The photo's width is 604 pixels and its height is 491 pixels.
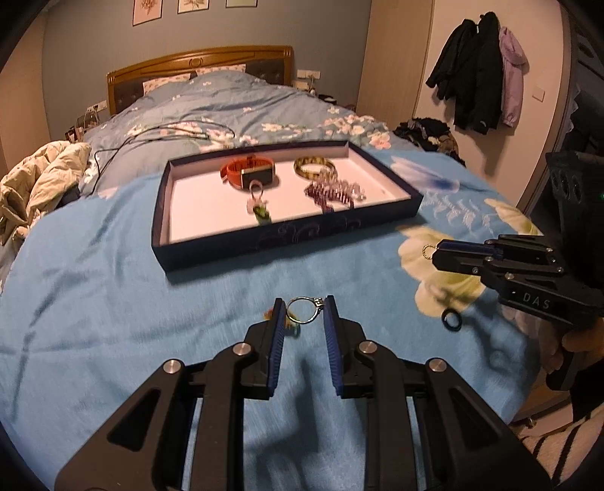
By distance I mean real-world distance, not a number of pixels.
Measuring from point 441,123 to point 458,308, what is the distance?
1.77 m

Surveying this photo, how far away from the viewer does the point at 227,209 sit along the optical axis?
0.818 ft

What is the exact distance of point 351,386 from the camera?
61 millimetres

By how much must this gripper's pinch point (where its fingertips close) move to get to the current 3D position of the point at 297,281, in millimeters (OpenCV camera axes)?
(-4, -4, 59)

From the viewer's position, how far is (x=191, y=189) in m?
0.28

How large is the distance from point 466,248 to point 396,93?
7.480 ft

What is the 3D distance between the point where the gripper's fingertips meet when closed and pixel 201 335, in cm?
7.9

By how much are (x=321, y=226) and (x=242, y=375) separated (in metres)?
0.17

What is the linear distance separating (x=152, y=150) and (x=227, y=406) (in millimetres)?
608

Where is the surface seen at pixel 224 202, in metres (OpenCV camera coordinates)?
(-0.092, -0.049, 0.259)

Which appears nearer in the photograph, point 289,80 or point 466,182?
point 466,182

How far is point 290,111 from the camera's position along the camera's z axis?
101.4 cm

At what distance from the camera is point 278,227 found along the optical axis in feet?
0.65

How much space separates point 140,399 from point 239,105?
127.8cm

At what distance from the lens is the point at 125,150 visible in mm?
455

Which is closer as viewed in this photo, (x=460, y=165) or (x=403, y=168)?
(x=403, y=168)

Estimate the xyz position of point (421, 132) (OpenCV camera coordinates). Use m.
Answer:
(0.858, -0.817, 1.391)

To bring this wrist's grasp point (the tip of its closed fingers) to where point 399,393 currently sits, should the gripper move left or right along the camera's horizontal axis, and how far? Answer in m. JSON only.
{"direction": "right", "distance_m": 0.027}

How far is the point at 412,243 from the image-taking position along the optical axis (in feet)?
0.78

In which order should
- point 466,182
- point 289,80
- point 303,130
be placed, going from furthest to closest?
1. point 289,80
2. point 303,130
3. point 466,182

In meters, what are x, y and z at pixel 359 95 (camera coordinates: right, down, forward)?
(0.665, -1.740, 2.265)

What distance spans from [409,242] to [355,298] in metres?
0.10

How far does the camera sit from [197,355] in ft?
0.44

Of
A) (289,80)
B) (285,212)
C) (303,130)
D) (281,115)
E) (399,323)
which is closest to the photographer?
(399,323)

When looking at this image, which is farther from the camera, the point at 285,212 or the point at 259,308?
the point at 285,212

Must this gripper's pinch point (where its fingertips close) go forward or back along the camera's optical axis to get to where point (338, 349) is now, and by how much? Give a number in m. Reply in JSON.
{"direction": "back", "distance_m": 0.055}

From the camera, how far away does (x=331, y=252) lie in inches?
8.54
